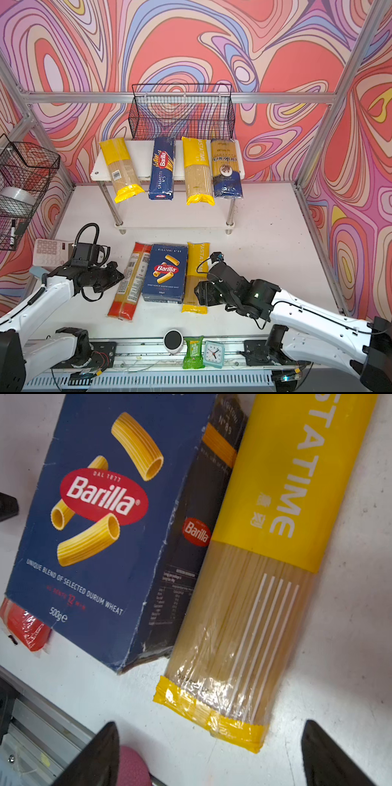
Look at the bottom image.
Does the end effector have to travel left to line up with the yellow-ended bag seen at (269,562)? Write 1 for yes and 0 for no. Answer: 0
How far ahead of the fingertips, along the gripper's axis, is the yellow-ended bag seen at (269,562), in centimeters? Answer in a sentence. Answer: The forward distance from the fingertips along the gripper's pointing direction to the yellow-ended bag seen at (269,562) is 10.1 centimeters.
